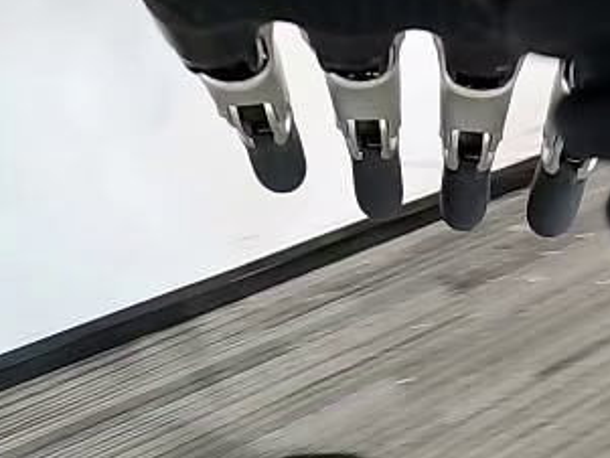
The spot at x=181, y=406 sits 563 millimeters from the camera.
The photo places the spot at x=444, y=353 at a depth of 615 millimeters.
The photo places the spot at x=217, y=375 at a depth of 576 millimeters.
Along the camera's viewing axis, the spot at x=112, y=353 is 568 millimeters out.
